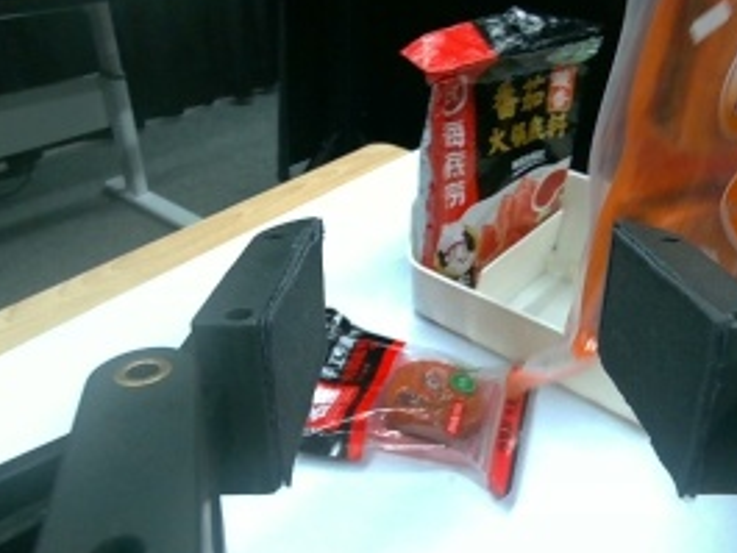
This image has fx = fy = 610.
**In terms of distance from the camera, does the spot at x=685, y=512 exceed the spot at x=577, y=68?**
No

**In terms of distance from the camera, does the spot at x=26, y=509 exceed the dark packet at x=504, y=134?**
No

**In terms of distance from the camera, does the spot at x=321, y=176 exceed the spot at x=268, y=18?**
No

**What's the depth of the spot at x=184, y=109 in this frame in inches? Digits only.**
99.4

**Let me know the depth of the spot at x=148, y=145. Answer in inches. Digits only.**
91.6

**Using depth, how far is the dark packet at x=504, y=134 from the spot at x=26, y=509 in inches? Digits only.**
15.3

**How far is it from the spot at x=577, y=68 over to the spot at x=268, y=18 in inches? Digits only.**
96.8

